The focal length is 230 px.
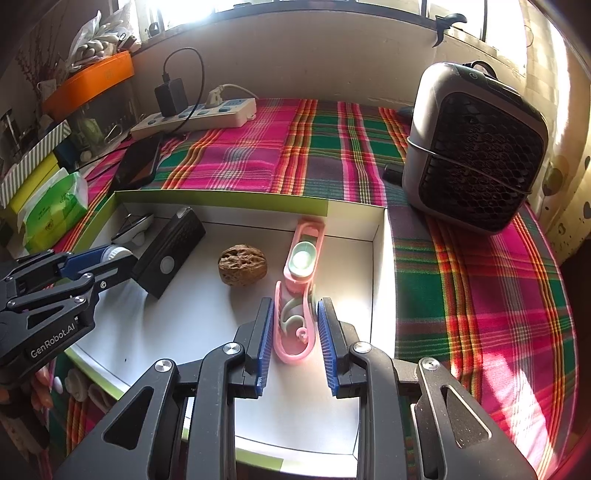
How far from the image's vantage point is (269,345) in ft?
0.295

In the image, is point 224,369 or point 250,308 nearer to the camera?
point 224,369

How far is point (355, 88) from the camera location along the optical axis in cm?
35.1

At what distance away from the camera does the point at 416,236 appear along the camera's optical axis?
0.162 m

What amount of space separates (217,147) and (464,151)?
10.13 inches

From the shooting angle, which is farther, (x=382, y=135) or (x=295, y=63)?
(x=295, y=63)

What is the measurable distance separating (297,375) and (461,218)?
17.1cm

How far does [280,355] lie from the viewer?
0.356 ft

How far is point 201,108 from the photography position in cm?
31.4

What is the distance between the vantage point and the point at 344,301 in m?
0.134

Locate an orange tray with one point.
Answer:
[88, 82]

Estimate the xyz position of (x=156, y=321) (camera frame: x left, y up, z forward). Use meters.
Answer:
(0.094, -0.050, 0.129)

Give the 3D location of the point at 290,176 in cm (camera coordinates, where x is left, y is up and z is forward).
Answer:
(0.4, 6.9, 21.2)

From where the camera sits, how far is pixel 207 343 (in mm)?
121

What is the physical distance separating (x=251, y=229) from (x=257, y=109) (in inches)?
11.30

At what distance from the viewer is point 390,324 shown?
0.091 meters

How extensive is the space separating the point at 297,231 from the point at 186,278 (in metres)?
0.085

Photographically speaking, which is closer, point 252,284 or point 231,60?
point 252,284

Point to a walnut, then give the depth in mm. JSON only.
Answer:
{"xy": [241, 265], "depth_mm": 126}

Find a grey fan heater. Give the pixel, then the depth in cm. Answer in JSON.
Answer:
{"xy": [472, 148], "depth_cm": 10.8}
